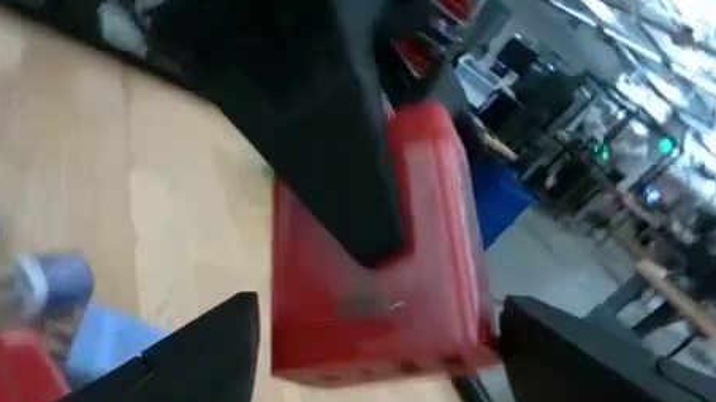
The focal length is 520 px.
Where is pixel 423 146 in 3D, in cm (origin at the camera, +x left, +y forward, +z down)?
(-1.3, 10.2, -1.1)

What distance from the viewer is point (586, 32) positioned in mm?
4639

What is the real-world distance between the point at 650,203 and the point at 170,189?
4862mm

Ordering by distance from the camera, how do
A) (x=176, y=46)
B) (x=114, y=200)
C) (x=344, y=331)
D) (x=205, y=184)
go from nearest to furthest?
(x=344, y=331) < (x=176, y=46) < (x=114, y=200) < (x=205, y=184)

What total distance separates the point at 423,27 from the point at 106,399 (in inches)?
5.95

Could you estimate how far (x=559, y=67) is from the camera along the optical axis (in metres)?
4.714

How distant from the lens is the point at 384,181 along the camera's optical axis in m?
0.099

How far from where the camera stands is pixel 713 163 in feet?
14.096

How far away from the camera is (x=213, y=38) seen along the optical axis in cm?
12.0

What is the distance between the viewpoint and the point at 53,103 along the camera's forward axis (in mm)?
428

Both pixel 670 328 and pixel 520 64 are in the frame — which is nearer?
pixel 670 328

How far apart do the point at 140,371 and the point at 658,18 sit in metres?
5.211

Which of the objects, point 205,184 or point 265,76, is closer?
point 265,76

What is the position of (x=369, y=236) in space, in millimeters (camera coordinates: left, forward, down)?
(-2, 98, 7)

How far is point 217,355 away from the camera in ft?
0.248

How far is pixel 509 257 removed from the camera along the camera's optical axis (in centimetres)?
400.5

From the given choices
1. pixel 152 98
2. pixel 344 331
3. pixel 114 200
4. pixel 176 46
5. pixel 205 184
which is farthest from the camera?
pixel 152 98

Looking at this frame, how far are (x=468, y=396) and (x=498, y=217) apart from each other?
308.2 centimetres

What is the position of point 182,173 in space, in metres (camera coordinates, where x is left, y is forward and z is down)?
(0.165, 0.473, -0.026)

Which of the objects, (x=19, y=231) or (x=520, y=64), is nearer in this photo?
(x=19, y=231)

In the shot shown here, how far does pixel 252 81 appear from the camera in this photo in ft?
0.377

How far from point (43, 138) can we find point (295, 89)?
358mm

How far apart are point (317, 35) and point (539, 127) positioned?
5.080m
